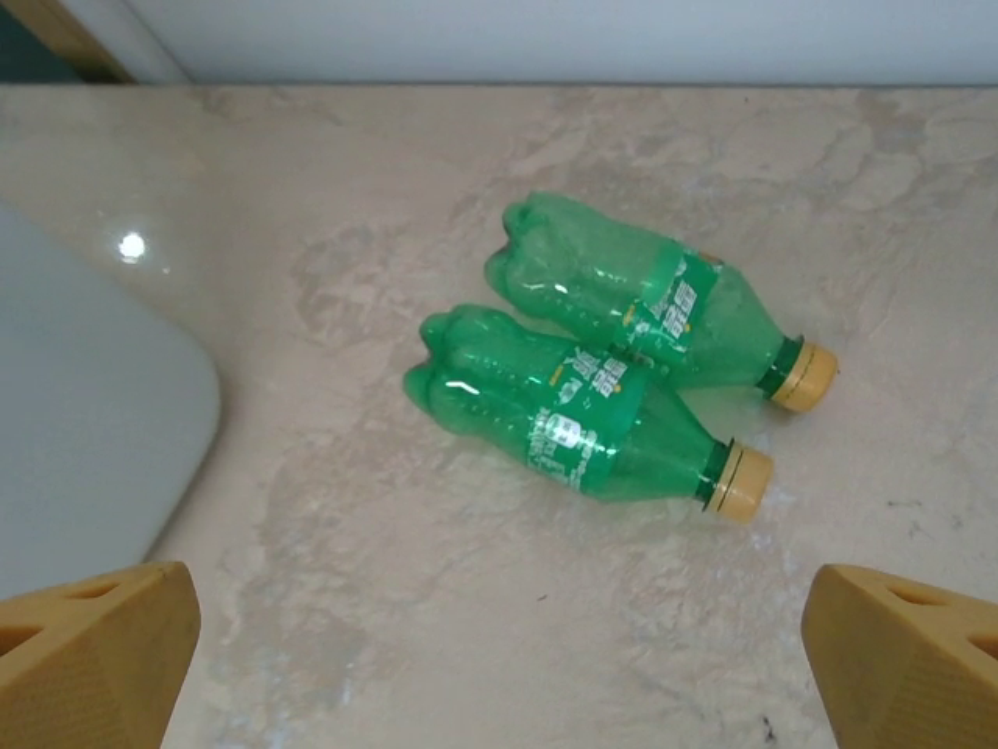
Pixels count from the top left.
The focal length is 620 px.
[request] Measured from the gripper fingertips, where does the bottle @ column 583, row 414 sit? Use centimeters and the camera axes x right, y down, z forward, and give x, y, z.
[reply] (3.4, -1.7, 14.9)
